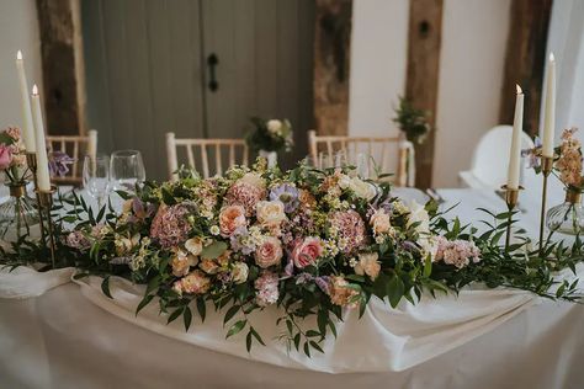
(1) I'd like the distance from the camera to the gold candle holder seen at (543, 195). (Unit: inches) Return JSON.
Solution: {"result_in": 83}
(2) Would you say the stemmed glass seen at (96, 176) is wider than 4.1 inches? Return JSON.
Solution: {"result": false}
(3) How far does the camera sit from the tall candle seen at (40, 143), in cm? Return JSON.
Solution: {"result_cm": 203}
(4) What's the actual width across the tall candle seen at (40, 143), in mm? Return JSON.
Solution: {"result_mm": 19}
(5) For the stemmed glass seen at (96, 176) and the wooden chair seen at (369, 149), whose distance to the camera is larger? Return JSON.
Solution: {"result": "wooden chair"}
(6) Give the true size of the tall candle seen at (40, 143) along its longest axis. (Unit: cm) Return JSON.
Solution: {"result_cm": 24}
